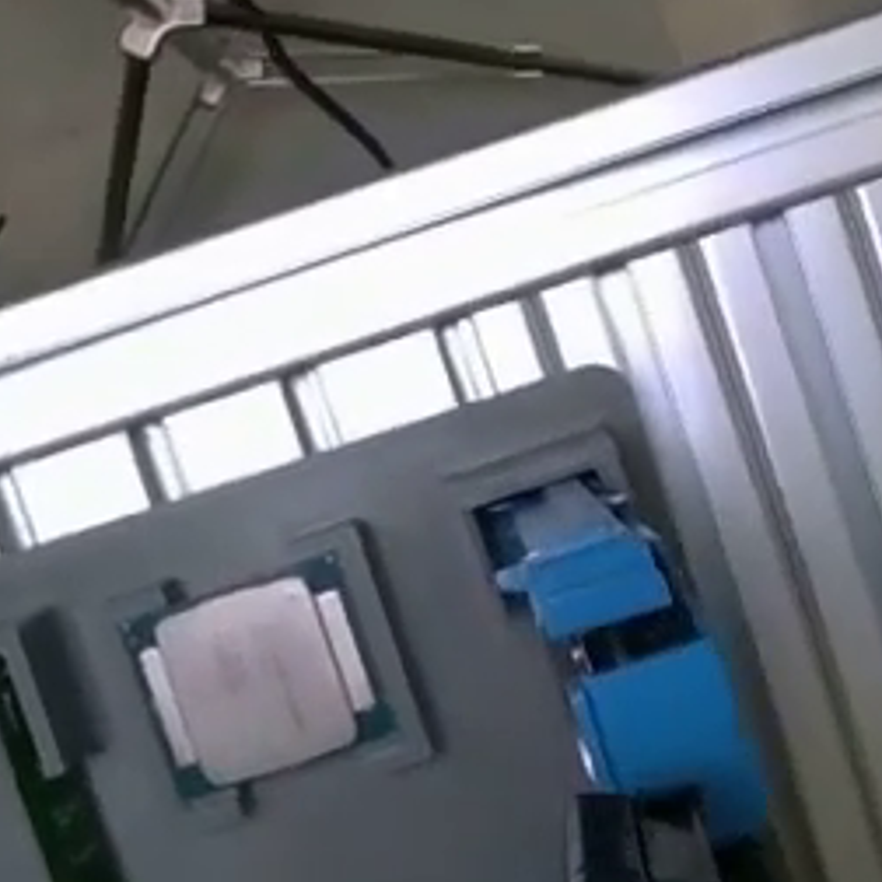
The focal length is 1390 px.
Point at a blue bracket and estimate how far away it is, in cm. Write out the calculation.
Location: (659, 715)
Endpoints: (575, 698), (703, 632)
Span in pixels = sqrt((703 - 575)^2 + (698 - 632)^2) = 144 px
True span ≈ 1.9 cm
Depth = focal length * true span / span in pixels = 1390 * 1.9 / 144 = 18.3 cm
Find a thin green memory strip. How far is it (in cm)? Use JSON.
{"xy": [61, 803], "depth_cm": 32.0}
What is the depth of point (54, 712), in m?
0.316
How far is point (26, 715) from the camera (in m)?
0.314
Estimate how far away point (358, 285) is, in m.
0.338
